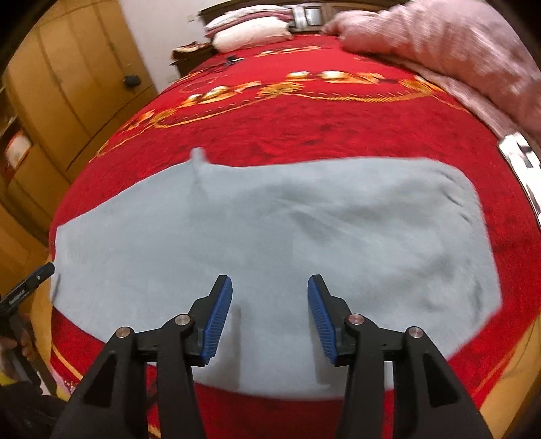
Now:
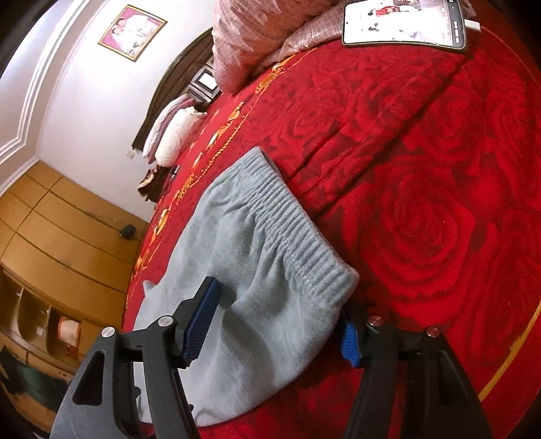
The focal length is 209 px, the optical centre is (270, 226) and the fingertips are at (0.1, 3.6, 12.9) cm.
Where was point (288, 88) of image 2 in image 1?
[452, 126]
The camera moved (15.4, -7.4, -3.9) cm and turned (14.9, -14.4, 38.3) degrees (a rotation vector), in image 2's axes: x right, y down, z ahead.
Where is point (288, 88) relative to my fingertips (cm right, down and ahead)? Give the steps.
Same point in image 1: (452, 126)
Lens distortion: too large to triangulate
Depth: about 22.9 cm
Right of the camera: about 2.4 cm
Down from the camera: about -18.1 cm
Offset = (right, down, depth) - fingertips = (2.4, -18.1, 22.9) - (0.1, 3.6, 12.9) = (2.3, -21.7, 10.0) cm
Would the fingertips close on that exact spot? no
